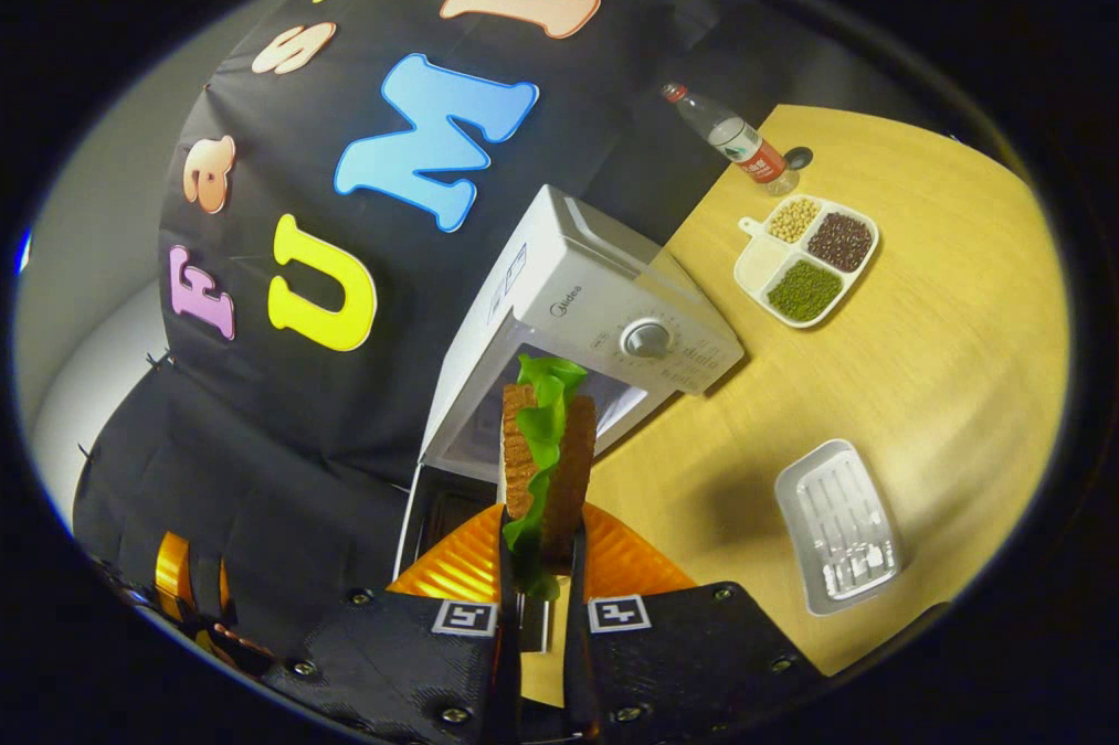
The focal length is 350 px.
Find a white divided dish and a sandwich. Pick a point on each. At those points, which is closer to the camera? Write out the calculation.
White divided dish: at (771, 253), depth ~ 33.6 cm
Sandwich: at (550, 416), depth ~ 12.1 cm
Compare the depths: 12.1 < 33.6
Answer: sandwich
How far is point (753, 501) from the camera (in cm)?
25.9
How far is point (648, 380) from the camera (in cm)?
35.1
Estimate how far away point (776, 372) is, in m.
0.300
